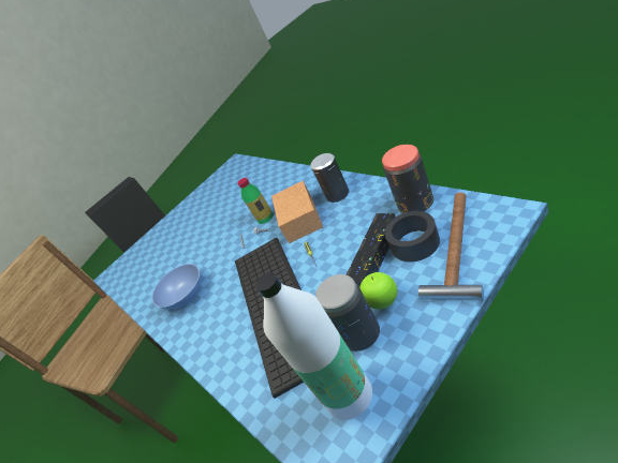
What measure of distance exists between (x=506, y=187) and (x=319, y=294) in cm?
163.5

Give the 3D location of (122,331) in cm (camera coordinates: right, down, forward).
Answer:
(-74.2, 40.0, 168.1)

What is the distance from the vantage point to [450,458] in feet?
4.34

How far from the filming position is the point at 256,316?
0.94 metres

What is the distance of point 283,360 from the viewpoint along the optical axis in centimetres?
82.3

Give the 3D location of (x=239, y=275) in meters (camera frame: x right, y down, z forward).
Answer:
(-0.175, 0.113, 1.072)

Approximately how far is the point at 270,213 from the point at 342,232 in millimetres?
260

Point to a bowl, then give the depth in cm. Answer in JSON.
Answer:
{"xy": [177, 287], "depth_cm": 115.4}

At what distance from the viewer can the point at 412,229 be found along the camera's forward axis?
3.128 feet

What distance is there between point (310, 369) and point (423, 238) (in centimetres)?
38.8

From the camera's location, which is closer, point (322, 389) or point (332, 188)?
point (322, 389)

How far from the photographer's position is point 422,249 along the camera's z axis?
87.0 centimetres

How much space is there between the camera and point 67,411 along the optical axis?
2169 millimetres

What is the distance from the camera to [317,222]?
108.5cm

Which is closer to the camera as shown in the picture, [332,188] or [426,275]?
[426,275]

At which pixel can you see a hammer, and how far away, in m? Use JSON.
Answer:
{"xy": [454, 263], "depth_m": 0.818}

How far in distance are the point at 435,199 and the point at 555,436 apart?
2.731 ft

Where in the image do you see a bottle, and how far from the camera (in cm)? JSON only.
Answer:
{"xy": [255, 202], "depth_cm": 117.6}

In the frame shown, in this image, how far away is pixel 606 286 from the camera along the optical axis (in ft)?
4.97

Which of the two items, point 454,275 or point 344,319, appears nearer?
point 344,319

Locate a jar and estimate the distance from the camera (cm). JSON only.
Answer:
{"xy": [349, 311], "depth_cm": 71.6}
